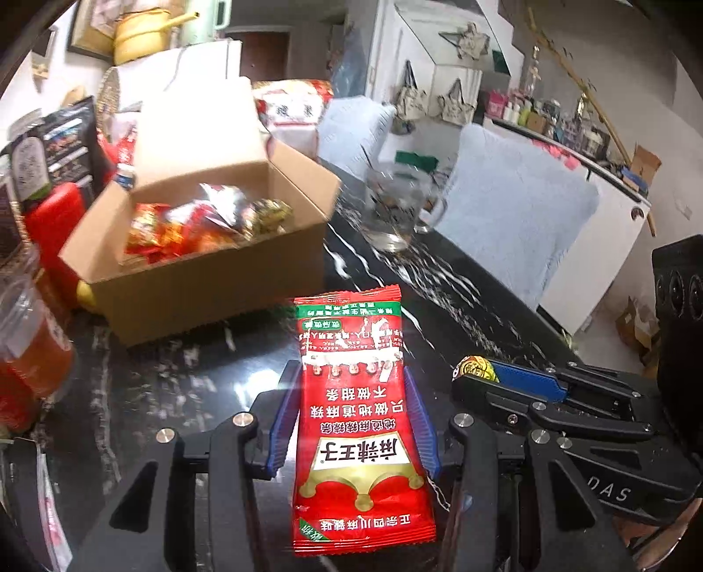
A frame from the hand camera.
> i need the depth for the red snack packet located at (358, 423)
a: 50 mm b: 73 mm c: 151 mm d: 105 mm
d
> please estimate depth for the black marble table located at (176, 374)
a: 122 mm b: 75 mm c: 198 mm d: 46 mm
c
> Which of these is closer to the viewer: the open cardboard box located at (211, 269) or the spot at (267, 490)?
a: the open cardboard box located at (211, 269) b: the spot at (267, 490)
b
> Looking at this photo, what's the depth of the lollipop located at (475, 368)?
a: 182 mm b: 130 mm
b
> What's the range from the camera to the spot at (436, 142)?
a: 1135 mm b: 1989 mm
b
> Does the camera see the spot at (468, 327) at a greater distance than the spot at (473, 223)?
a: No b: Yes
a
